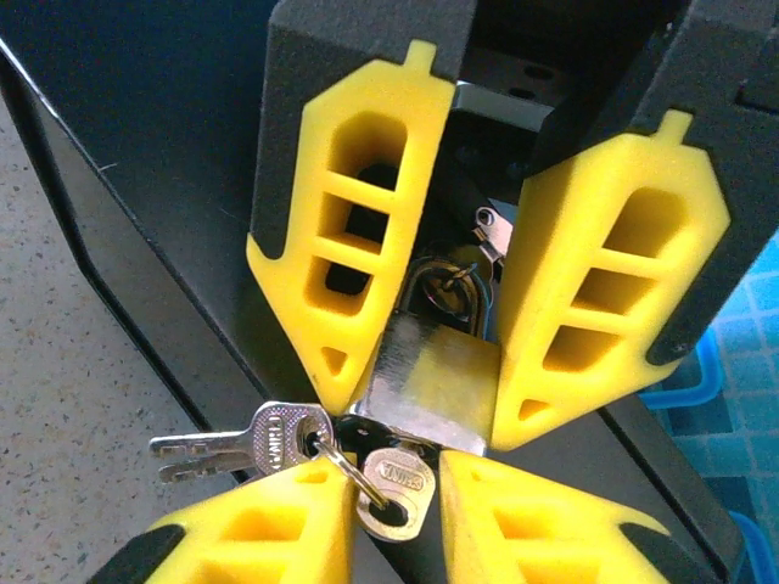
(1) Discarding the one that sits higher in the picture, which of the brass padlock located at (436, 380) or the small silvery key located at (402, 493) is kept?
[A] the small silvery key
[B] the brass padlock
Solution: [A] the small silvery key
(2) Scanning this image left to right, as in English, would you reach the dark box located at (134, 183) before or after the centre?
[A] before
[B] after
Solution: [A] before
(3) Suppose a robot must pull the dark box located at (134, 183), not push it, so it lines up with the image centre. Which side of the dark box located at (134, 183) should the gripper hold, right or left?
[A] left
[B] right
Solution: [B] right
